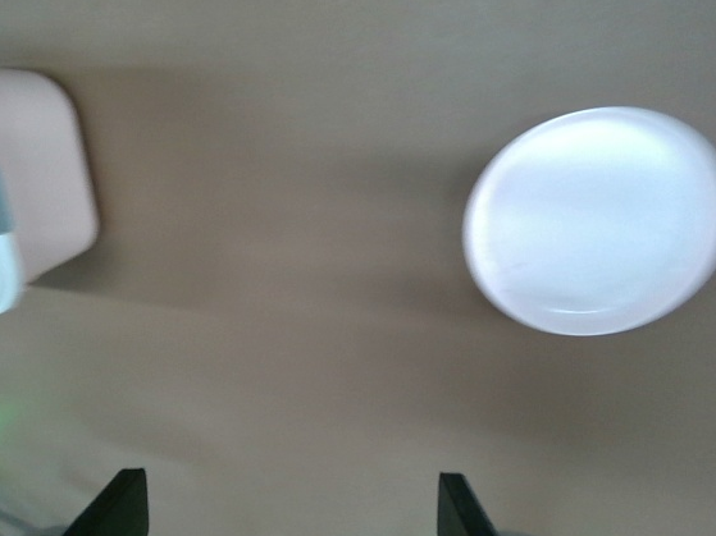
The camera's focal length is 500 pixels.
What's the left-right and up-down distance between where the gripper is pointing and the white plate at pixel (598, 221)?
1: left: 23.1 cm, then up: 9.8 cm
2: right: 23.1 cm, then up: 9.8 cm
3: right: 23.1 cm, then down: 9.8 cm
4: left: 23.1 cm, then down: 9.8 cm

2: right: 23.1 cm, then up: 9.8 cm

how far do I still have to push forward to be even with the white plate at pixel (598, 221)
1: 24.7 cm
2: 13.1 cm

1: 24.7 cm

